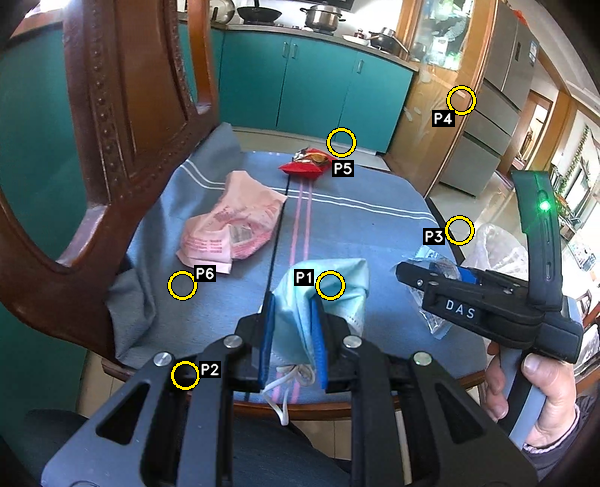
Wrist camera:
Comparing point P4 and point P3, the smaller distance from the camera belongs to point P4.
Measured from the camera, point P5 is 1558 millimeters away.
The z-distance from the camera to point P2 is 61 millimeters.
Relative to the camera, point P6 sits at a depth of 207 millimeters.
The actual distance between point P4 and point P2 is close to 1344 millimeters.
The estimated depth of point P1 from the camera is 119 millimeters.
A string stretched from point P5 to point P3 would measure 1039 millimeters.
